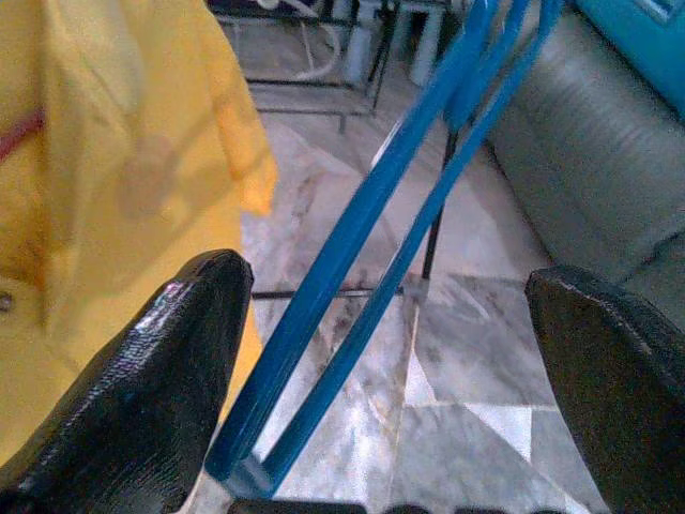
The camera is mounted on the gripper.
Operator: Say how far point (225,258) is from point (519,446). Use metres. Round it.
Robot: 0.87 metres.
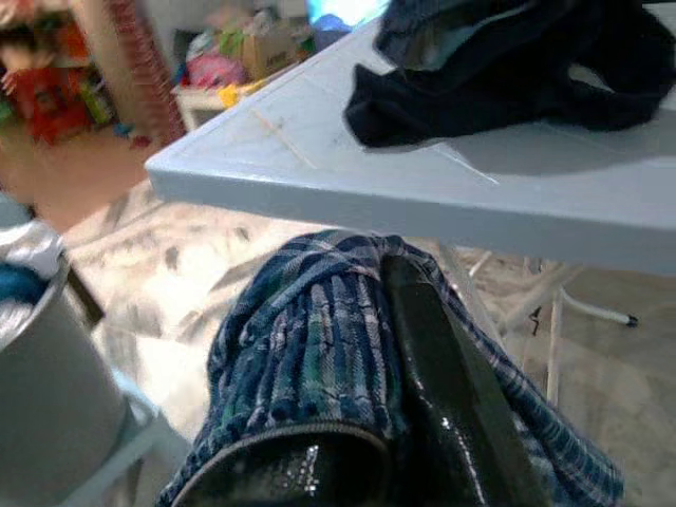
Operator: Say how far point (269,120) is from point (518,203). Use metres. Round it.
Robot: 0.33 metres.
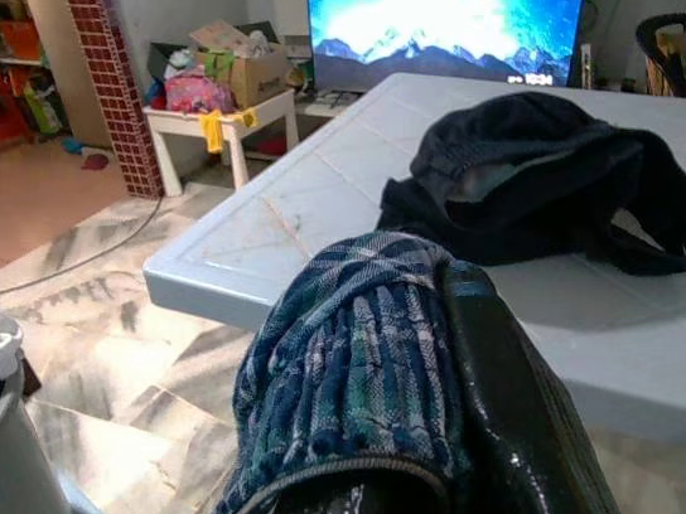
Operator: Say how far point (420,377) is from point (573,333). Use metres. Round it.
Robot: 0.38 metres.
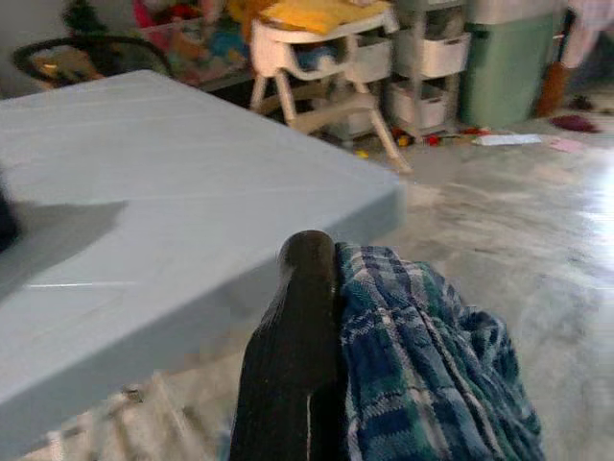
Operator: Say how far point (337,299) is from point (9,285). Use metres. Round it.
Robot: 0.32 metres.
